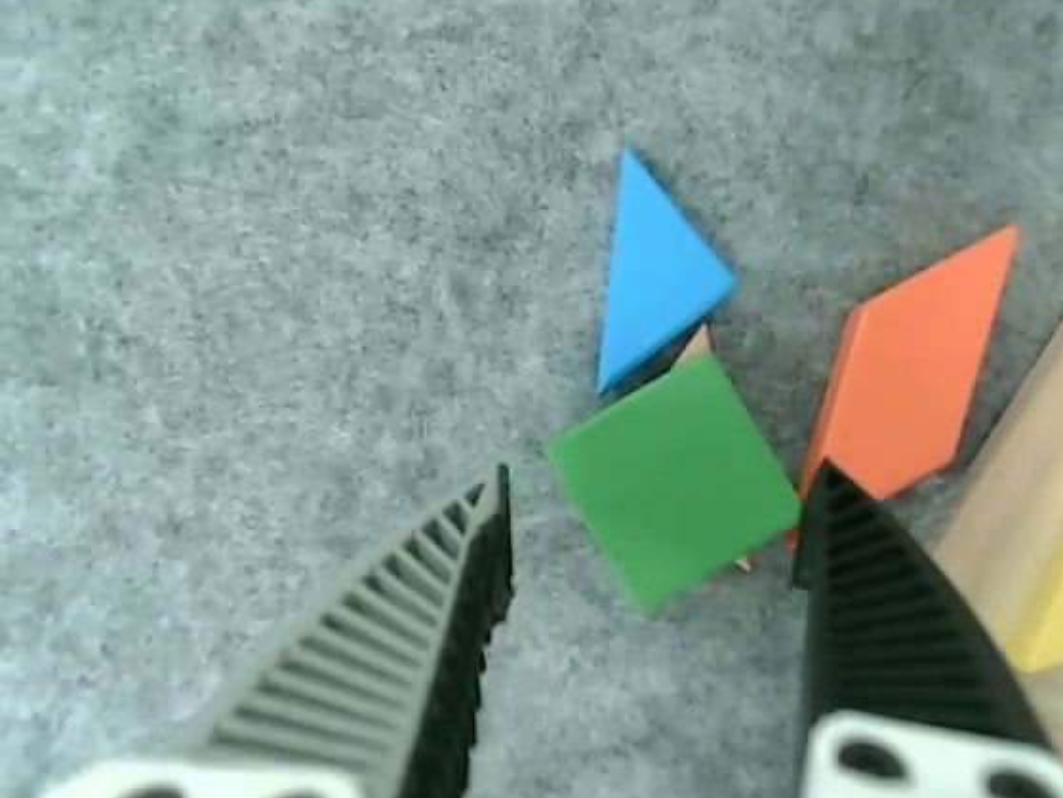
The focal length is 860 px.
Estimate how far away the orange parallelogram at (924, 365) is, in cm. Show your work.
Physical span ~ 2.4 cm
Opposite edges: (842, 339), (976, 382)
Span in the image = sqrt((976 - 842)**2 + (382 - 339)**2) = 141 px
Depth = focal length * physical span / span in the image = 860 * 2.4 / 141 = 14.6 cm
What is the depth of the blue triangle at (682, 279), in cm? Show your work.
Physical span ~ 2.2 cm
Opposite edges: (609, 271), (734, 285)
Span in the image = sqrt((734 - 609)**2 + (285 - 271)**2) = 126 px
Depth = focal length * physical span / span in the image = 860 * 2.2 / 126 = 15.0 cm
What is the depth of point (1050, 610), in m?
0.15
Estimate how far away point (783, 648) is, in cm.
15.7
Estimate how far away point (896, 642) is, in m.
0.09
